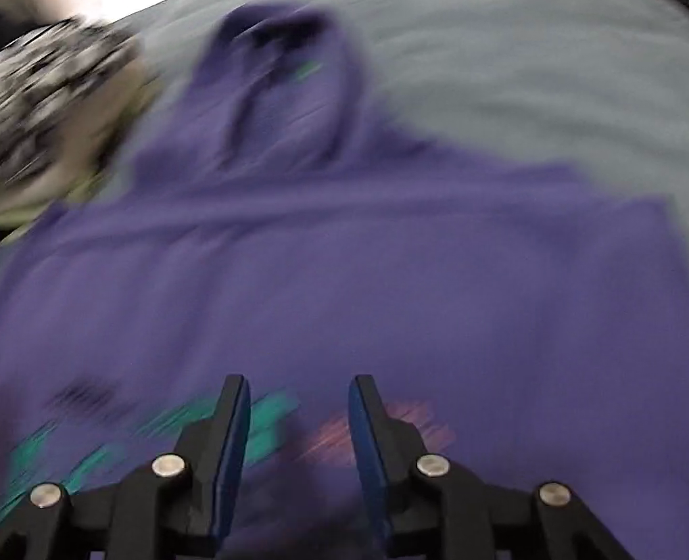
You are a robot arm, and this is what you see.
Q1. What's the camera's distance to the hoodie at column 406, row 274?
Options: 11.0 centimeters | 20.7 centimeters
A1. 20.7 centimeters

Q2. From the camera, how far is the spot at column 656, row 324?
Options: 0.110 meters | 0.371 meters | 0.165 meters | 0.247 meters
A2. 0.165 meters

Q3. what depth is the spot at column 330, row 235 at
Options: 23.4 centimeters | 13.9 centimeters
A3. 23.4 centimeters

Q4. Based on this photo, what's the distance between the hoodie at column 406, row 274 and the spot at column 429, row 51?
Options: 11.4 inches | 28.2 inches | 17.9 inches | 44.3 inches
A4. 11.4 inches

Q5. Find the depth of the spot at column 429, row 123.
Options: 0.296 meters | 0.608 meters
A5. 0.296 meters

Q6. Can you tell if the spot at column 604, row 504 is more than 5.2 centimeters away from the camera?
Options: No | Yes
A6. Yes

